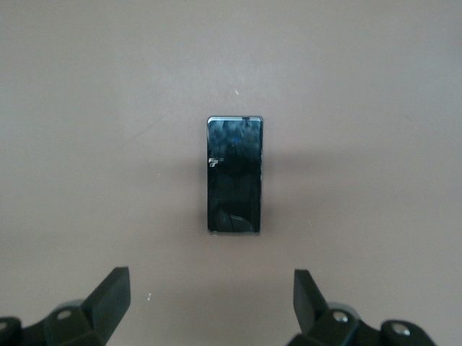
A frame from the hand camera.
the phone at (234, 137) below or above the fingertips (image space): Above.
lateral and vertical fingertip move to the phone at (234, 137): Right by 1 inch, then up by 3 inches.
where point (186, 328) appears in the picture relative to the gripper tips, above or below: Below.
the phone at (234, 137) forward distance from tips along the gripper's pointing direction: 8 inches.
